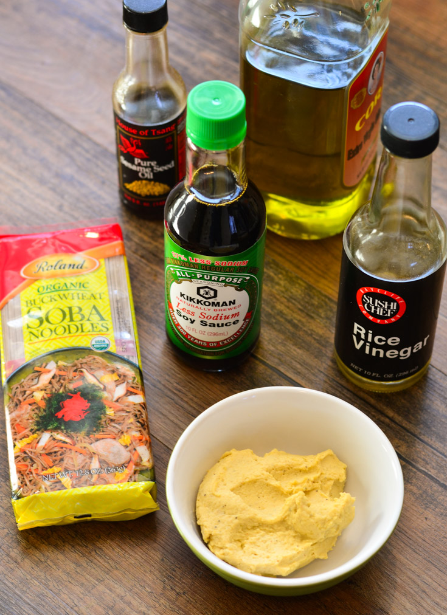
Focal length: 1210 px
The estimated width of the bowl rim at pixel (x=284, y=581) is 12.9 centimeters.
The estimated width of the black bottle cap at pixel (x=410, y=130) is 3.2 centimeters.
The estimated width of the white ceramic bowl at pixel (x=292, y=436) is 14.0 centimeters.
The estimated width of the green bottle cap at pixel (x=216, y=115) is 3.4 centimeters.
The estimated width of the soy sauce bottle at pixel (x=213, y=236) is 5.9 centimeters.
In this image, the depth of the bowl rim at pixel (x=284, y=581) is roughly 65.4 centimeters.
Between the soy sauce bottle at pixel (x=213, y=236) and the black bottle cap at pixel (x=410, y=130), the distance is 13.8 centimeters.
